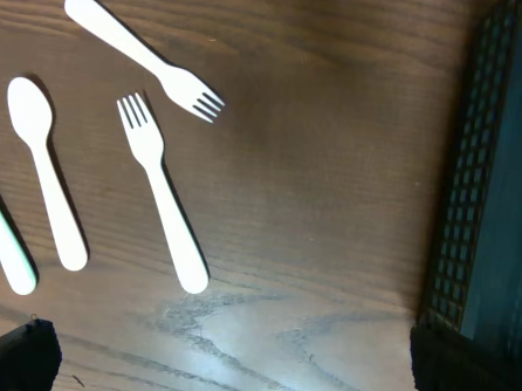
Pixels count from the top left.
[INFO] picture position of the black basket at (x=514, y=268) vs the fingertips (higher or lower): higher
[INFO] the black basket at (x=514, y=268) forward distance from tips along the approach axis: 158 millimetres
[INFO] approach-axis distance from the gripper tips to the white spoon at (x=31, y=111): 242 millimetres
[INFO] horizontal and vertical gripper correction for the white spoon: left by 163 millimetres and up by 6 millimetres
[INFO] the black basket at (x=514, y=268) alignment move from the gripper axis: right by 210 millimetres and down by 91 millimetres
